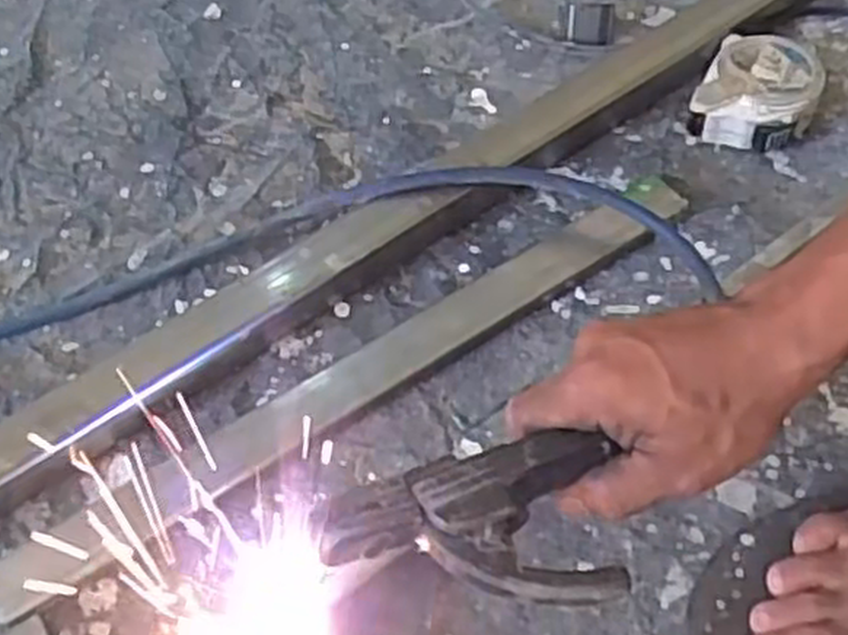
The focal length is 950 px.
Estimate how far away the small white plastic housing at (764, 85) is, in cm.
65.3
